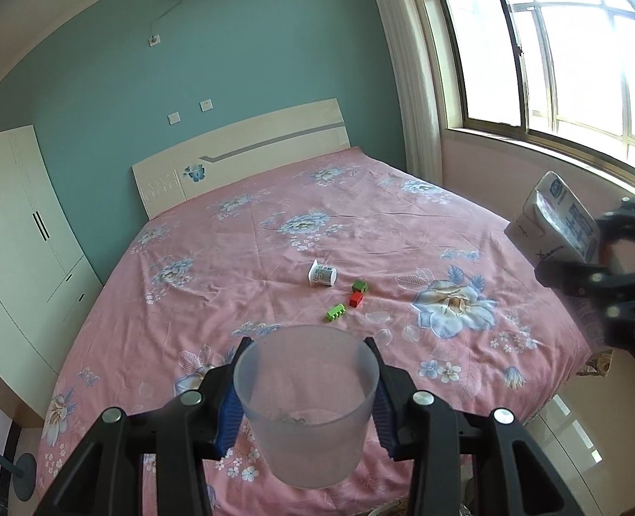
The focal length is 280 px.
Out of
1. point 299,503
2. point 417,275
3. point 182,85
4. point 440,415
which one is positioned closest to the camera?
point 440,415

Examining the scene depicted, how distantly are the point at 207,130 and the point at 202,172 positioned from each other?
35.6cm

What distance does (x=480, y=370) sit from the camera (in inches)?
17.68

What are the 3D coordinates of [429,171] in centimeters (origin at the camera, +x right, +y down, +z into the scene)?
(92.1, -72.3, 208.4)

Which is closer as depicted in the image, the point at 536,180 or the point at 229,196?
the point at 536,180

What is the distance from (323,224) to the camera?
113.4 cm

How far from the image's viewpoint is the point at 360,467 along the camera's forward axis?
0.360 metres

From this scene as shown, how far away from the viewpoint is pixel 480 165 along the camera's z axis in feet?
5.295

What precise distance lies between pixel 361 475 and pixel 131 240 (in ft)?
8.502

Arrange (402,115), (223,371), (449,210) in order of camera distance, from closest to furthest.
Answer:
(223,371)
(449,210)
(402,115)

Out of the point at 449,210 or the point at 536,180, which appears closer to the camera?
the point at 449,210

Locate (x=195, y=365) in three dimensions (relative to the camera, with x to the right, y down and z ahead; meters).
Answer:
(-0.302, 0.264, 0.608)

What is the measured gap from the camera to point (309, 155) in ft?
7.228

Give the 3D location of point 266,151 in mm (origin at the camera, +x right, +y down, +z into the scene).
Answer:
(-400, -857, 2107)

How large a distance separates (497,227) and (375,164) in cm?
109.7

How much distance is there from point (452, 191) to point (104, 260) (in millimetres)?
3199

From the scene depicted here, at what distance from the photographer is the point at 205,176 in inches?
80.63

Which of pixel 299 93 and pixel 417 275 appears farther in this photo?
pixel 299 93

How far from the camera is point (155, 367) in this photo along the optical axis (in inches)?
24.39

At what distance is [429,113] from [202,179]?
184.1 cm

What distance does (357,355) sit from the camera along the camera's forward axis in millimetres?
101

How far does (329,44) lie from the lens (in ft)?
6.114

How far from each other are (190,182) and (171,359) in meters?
1.765
